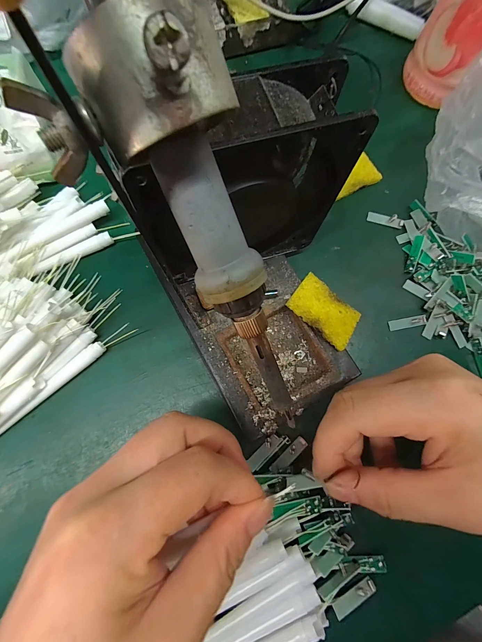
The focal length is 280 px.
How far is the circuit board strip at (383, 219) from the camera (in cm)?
25.6
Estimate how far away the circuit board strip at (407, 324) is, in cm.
23.4
